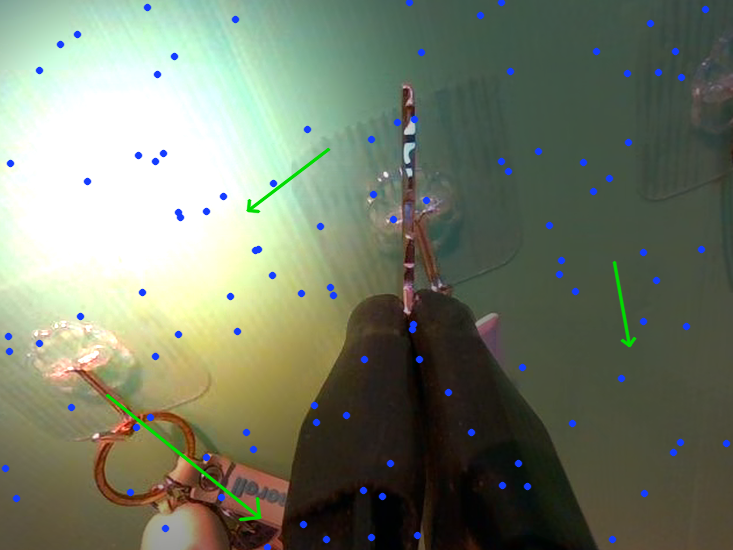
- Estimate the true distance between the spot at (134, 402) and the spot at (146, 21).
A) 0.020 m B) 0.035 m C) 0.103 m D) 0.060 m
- C)
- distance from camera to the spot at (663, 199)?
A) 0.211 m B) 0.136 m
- B)
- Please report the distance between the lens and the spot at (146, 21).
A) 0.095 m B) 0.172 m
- A)
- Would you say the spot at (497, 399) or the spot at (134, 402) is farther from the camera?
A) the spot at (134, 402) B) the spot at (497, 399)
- A)
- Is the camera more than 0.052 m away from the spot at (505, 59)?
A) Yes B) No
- A)
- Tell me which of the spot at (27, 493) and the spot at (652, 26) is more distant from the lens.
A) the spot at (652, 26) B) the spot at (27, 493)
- B)
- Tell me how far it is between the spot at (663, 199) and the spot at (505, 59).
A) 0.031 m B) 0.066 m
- B)
